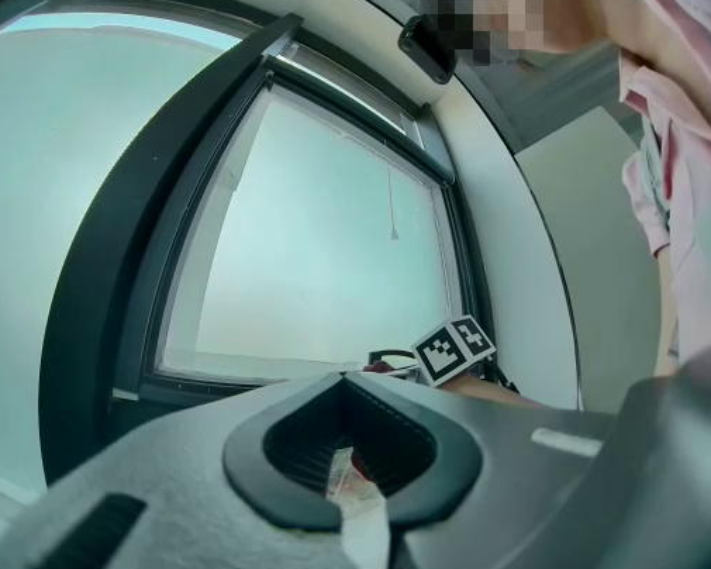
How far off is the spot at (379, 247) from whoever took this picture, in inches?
About 23 in from the camera.
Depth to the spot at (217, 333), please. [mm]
Approximately 303 mm.
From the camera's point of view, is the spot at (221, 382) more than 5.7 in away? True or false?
True.
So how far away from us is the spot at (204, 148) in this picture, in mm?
It's about 264 mm away.
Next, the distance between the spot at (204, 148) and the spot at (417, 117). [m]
Roughly 1.35 m in a straight line.
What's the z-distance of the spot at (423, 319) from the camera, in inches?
Roughly 25 in from the viewpoint.
